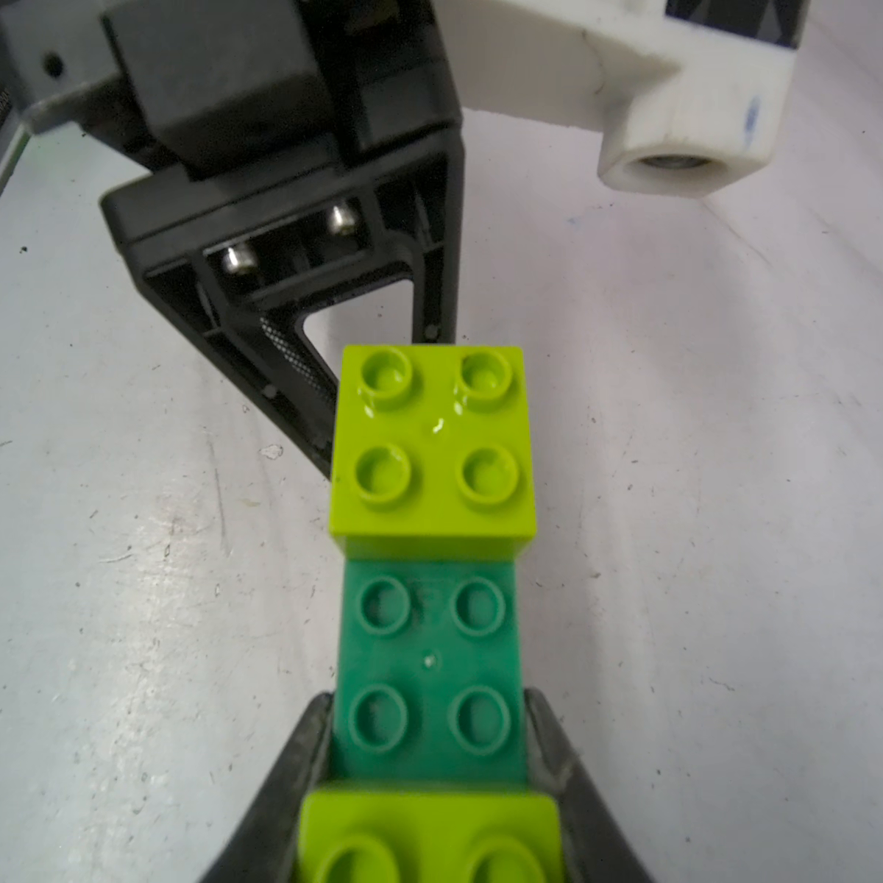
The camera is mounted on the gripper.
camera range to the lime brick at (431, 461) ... 3.1 inches
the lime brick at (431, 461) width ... 1.2 inches
